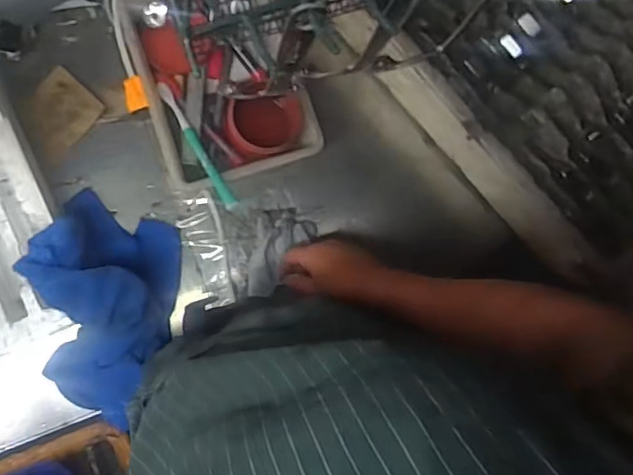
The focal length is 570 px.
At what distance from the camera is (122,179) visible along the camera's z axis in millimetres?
655

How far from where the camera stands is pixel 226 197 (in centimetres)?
61.3

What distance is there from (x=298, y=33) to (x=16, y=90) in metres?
0.390

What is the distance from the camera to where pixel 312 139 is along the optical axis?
64.7cm

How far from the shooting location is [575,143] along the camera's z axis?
28.44 inches

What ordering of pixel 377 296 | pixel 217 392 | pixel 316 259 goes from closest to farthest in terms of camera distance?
pixel 217 392 → pixel 377 296 → pixel 316 259

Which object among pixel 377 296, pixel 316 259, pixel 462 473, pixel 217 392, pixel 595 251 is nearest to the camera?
pixel 462 473

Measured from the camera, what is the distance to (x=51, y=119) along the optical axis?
630 millimetres

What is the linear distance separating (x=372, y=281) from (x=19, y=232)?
0.371 metres

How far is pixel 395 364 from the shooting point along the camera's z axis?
0.309m

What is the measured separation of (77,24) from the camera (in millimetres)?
654

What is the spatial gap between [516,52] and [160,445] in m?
0.603

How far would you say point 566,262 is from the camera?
707 millimetres

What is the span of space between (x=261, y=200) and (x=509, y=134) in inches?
11.49

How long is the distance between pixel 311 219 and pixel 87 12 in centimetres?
37.4

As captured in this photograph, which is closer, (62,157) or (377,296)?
(377,296)

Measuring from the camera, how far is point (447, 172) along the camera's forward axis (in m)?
0.753

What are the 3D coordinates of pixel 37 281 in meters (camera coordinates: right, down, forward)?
(-0.271, 0.043, 0.516)

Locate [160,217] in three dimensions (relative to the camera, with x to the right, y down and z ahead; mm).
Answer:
(-189, -24, 663)

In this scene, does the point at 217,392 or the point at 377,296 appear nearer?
the point at 217,392

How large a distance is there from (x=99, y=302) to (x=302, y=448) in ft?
1.056

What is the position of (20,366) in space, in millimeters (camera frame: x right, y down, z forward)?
(-420, 184, 753)
